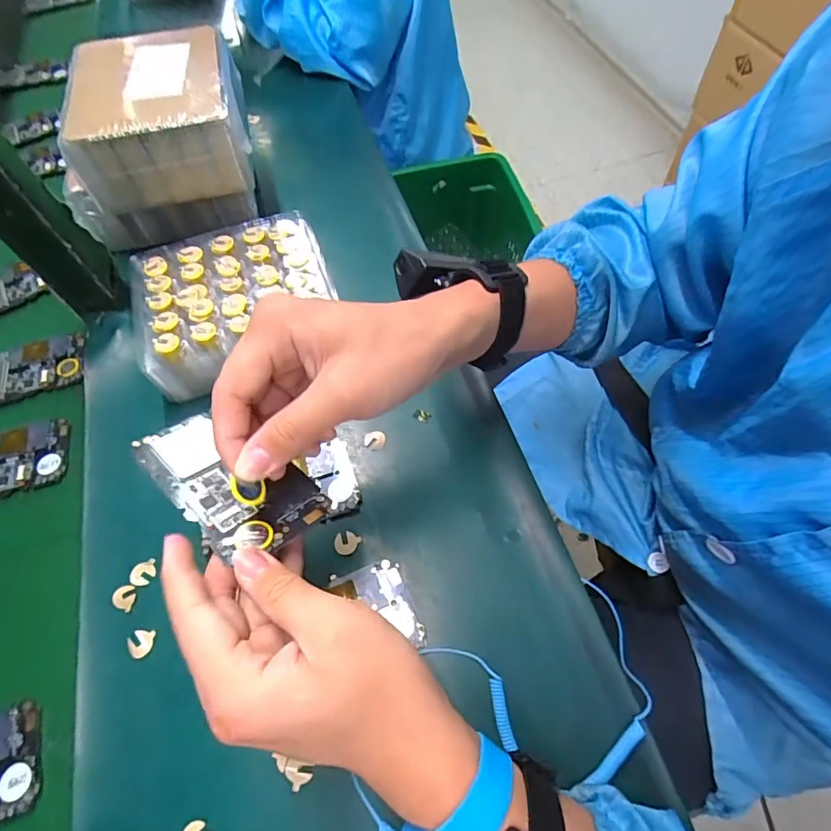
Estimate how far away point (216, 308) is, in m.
0.423
